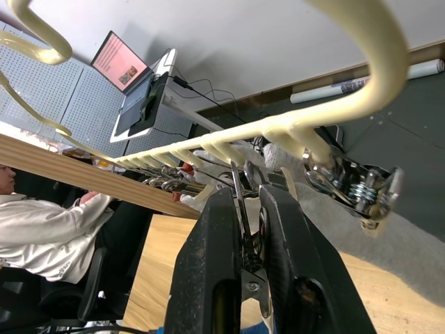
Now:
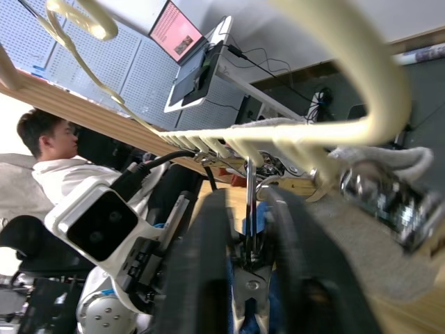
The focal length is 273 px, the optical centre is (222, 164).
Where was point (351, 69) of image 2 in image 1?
moved
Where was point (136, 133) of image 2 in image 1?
[76, 172]
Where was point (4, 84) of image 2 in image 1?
out of view
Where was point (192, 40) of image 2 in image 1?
[137, 71]
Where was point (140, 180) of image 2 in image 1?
moved
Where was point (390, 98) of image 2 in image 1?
moved
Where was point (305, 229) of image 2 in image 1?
on the gripper
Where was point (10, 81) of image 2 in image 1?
out of view
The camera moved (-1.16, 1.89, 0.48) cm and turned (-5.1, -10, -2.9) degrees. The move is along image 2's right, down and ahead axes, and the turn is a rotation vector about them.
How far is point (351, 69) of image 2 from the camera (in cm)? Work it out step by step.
In image 1: it moved, so can't triangulate
Estimated depth ≈ 7.4 cm
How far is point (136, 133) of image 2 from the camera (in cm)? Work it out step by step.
In image 1: (76, 172)
Lens distortion: small
Corrected for the turn = (76, 172) rotated by (5.1, 10, 2.9) degrees = (133, 142)
Shift in y = 142 - 133 = 9 px, too small to triangulate
Estimated depth ≈ 60.4 cm
